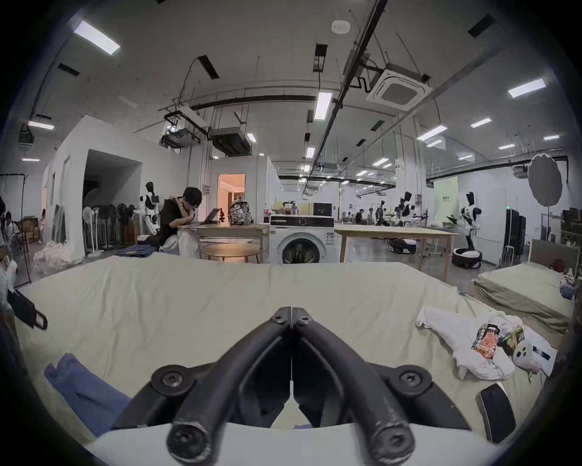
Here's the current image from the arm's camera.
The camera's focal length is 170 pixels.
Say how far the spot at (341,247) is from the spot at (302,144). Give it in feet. 26.6ft.
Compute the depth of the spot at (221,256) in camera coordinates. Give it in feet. 5.4ft.
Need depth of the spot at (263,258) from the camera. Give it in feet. 5.9ft.
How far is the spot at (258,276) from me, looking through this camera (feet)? 2.6ft.
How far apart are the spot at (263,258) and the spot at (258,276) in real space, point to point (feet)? 3.4ft.
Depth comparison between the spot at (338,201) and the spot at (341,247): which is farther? The spot at (338,201).
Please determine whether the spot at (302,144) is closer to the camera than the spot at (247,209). No.
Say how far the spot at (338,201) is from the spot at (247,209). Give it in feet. 23.0ft.
